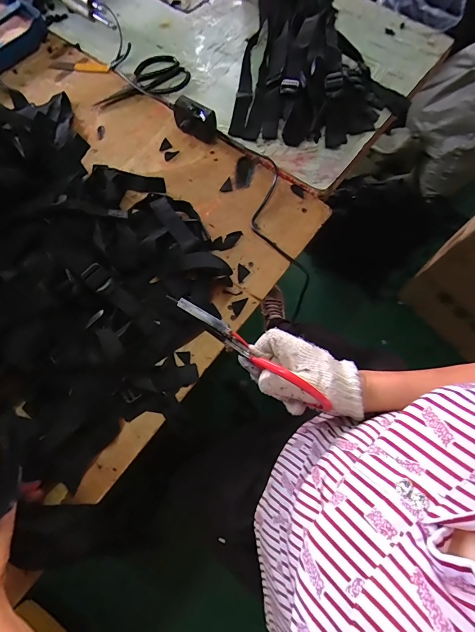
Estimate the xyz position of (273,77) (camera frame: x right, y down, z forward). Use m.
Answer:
(0.058, -0.391, 0.556)

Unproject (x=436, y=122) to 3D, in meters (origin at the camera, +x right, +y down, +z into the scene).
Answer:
(0.630, -0.617, 1.074)

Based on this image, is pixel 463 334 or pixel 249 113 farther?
pixel 463 334

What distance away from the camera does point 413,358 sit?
115.1 centimetres

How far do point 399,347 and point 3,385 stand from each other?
1.130m

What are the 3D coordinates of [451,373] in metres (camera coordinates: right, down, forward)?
(0.233, 0.063, 0.370)

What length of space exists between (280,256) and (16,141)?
0.390 meters

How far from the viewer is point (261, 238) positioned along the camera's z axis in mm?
521

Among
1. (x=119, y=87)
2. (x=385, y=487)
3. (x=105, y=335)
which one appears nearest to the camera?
(x=385, y=487)

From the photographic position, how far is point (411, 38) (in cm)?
58.4

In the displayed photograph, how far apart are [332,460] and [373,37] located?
0.712m

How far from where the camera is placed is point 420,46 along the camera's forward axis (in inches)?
22.89

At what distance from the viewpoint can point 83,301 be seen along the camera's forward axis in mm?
426

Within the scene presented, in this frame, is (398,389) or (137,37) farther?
(137,37)

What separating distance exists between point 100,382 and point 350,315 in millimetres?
994

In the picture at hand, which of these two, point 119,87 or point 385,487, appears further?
point 119,87

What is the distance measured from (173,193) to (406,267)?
1.089 metres

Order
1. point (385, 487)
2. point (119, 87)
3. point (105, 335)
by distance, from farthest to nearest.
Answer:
1. point (119, 87)
2. point (105, 335)
3. point (385, 487)

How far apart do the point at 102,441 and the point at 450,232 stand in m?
1.339

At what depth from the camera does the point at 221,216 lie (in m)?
0.534

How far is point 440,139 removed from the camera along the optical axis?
1.115 meters

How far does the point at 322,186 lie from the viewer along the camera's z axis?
539mm

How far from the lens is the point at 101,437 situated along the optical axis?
428 mm
